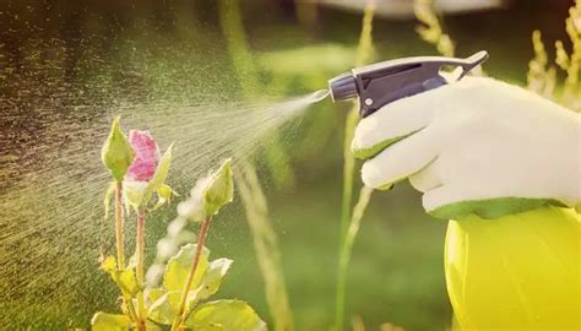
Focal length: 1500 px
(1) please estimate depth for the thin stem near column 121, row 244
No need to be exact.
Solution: Around 102 cm
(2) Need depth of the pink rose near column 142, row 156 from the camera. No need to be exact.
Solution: Around 102 cm
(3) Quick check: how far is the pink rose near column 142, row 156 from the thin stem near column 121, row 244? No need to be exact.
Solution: Around 6 cm
